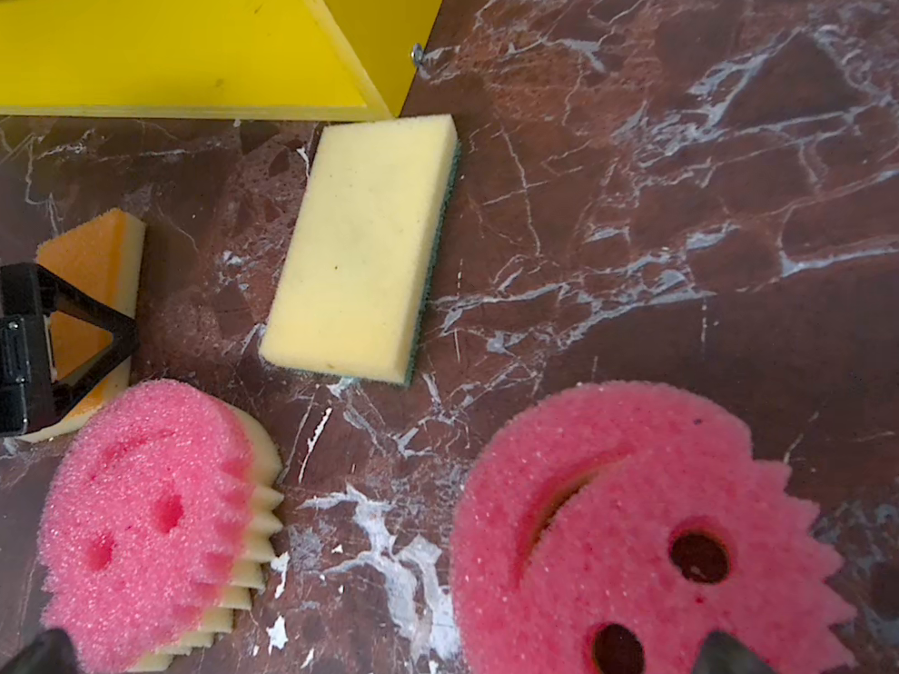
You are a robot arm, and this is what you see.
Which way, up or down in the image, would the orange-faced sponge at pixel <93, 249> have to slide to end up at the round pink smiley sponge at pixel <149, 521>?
Down
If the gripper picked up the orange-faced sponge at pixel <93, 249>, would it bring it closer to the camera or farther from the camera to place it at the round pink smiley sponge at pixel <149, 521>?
Closer
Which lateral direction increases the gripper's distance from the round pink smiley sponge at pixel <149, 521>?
Right
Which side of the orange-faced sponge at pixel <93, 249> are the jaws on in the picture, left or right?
Right
